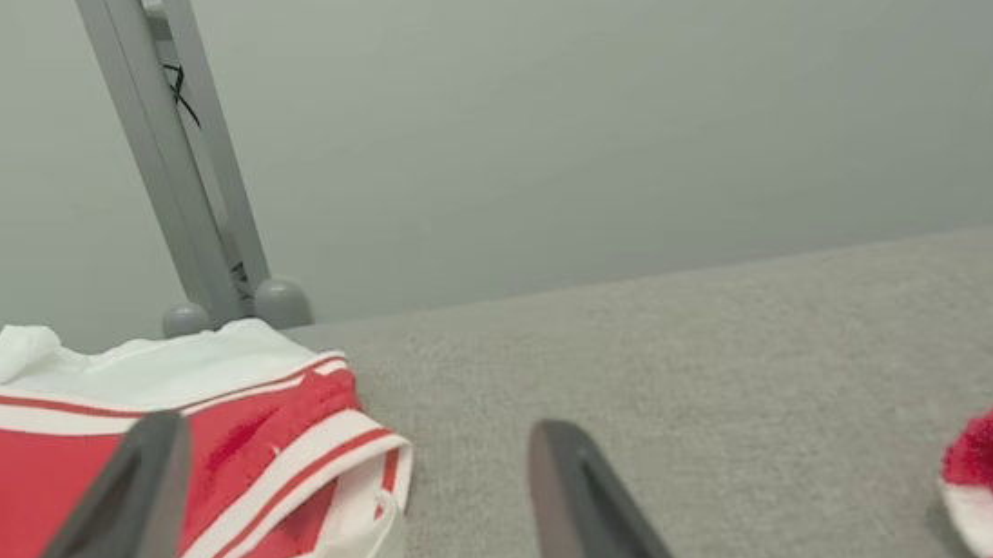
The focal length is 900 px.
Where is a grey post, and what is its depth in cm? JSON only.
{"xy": [138, 42], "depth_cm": 57.9}
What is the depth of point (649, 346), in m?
0.288
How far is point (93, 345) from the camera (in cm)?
69.7
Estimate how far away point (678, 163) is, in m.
0.599
